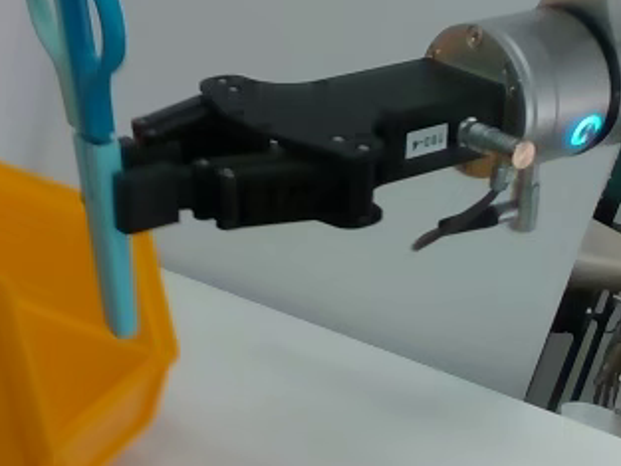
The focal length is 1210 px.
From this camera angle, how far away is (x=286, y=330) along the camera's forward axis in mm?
850

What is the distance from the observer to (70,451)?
47.3 centimetres

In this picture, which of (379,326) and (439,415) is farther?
(379,326)

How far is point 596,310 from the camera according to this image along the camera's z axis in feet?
7.96

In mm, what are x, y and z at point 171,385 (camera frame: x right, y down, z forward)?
(-80, 88, 697)

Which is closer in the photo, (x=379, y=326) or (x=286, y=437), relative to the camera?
(x=286, y=437)

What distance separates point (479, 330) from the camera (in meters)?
0.88

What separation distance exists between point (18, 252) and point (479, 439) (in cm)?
32.7

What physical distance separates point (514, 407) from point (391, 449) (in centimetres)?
15.5

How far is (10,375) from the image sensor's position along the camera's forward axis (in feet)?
1.48

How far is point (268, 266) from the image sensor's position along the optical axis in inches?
35.50

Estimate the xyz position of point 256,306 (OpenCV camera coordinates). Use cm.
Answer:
(-3.9, 5.4, 87.8)

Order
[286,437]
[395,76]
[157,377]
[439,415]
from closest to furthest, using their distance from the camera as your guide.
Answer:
[395,76] → [157,377] → [286,437] → [439,415]

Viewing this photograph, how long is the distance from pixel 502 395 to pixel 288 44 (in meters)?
0.29

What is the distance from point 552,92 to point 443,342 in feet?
1.61

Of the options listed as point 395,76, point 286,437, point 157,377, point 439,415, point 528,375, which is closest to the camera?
point 395,76

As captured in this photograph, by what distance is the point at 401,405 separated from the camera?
776mm

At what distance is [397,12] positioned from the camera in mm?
838

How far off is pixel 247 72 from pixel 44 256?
33.2cm

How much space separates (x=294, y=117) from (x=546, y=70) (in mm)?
94

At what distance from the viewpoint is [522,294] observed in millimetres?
865

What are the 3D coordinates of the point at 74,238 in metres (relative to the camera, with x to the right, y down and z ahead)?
(-0.112, 0.003, 0.571)

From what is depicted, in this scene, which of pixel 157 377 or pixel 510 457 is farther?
pixel 510 457
